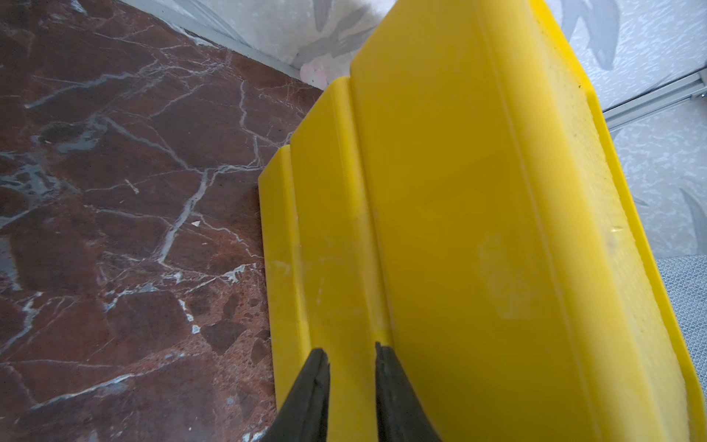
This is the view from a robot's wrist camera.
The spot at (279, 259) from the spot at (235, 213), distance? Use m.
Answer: That's roughly 0.08 m.
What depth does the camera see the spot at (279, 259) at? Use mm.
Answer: It's 184 mm away.
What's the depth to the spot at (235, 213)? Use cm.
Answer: Somewhere near 23 cm.
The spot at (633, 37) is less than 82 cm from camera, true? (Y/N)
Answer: Y
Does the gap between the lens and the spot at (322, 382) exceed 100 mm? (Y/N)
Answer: N
